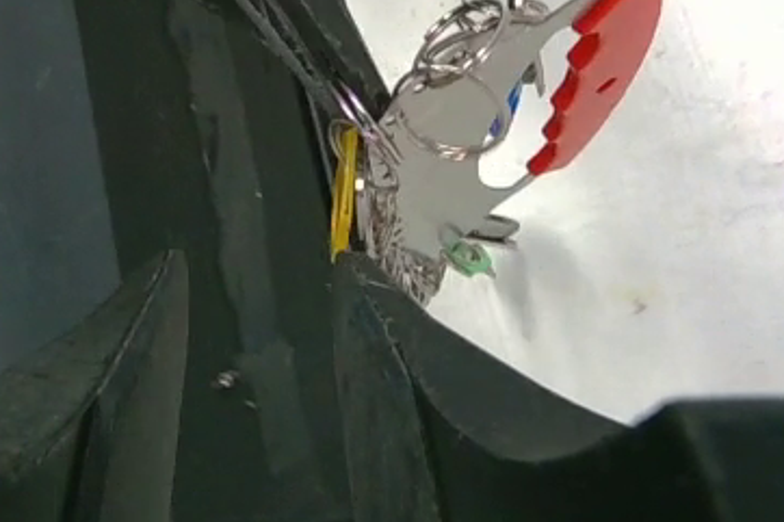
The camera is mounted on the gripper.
[request] If the photo were flipped vertically, which side would the red grip at column 618, row 27 be on, left or right?
[reply] Right
[request] Of the two ends of the x-interval covering the red grip at column 618, row 27 and the yellow key at column 349, row 185, which, left or right, is set by the red grip at column 618, row 27?
[reply] Right
